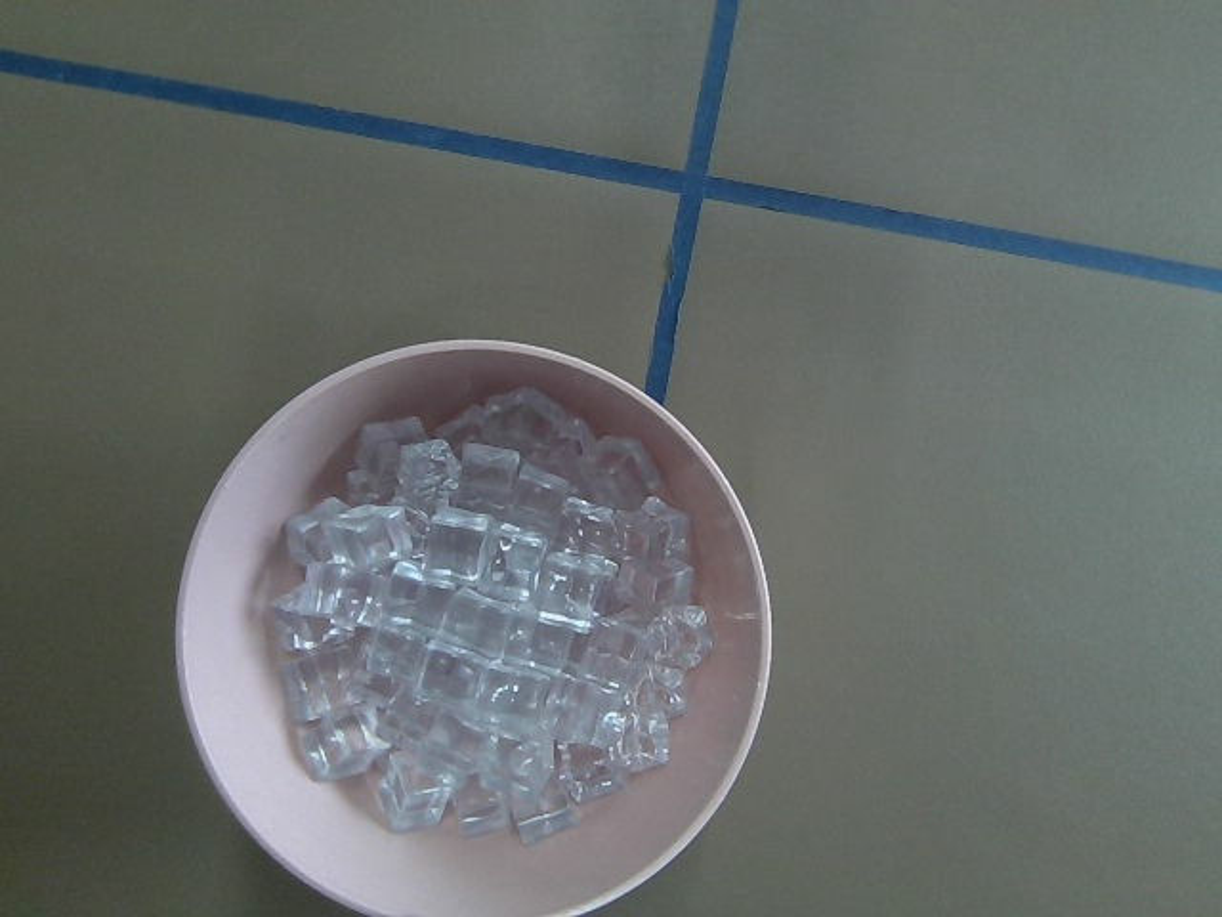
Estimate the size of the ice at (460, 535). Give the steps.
Real span ≈ 2.5 cm
Edges: (450, 575), (467, 512)
Apparent span = √((467 - 450)² + (575 - 512)²) = 65 px
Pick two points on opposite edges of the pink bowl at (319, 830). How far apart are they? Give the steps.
Real span ≈ 20.2 cm
Edges: (178, 628), (768, 628)
Apparent span = 768 - 178 = 590 px
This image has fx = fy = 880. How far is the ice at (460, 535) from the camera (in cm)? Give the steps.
Distance from the camera = focal length × real span / apparent span = 880 × 2.5 / 65 = 33.8 cm
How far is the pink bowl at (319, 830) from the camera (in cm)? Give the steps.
Distance from the camera = focal length × real span / apparent span = 880 × 20.2 / 590 = 30.1 cm
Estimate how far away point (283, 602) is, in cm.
34.8
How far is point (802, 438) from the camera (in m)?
0.397
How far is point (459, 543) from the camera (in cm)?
33.6
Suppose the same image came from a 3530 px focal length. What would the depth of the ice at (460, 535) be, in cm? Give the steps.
Distance from the camera = focal length × real span / apparent span = 3530 × 2.5 / 65 = 135.8 cm
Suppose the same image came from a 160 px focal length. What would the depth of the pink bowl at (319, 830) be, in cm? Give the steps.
Distance from the camera = focal length × real span / apparent span = 160 × 20.2 / 590 = 5.5 cm
